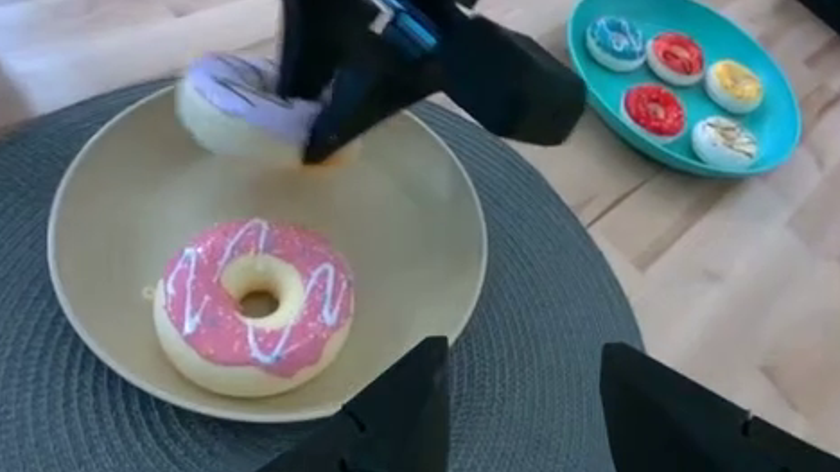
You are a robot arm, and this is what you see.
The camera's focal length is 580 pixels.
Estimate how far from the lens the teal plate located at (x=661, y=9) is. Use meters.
0.489 m.
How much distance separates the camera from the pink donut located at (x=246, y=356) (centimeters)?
23.5 cm.
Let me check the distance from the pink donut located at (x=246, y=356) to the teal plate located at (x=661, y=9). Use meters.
0.436 m.
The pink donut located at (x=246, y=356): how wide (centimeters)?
8.0 cm.
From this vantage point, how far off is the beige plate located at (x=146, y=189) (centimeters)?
27.2 cm.
